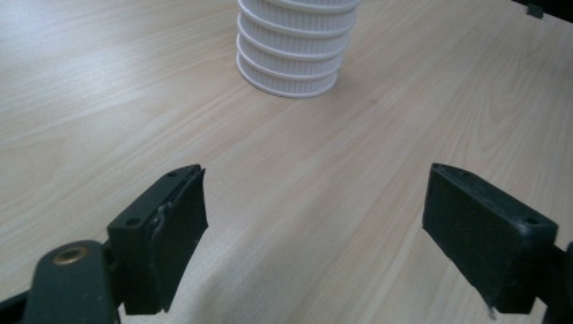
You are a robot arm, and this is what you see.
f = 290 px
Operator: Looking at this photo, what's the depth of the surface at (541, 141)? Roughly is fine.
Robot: 22cm
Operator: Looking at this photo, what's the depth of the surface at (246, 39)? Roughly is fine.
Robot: 19cm
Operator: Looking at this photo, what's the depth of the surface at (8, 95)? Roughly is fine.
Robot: 17cm
